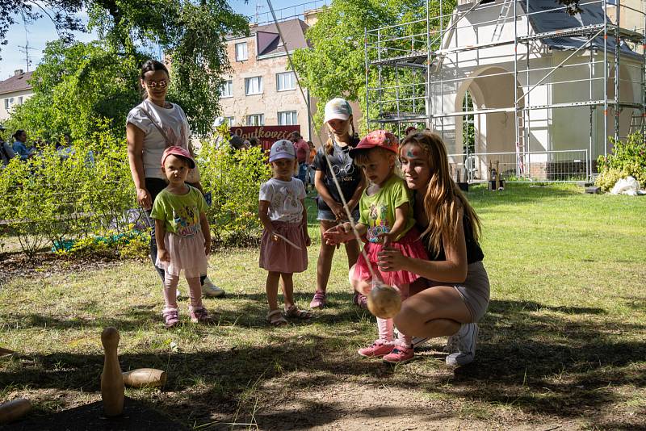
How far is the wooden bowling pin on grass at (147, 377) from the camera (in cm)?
339.3
